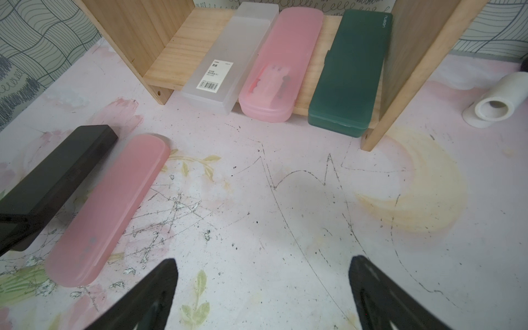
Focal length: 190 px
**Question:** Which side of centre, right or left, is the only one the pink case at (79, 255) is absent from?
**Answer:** right

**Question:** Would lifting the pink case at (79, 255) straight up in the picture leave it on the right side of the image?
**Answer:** no

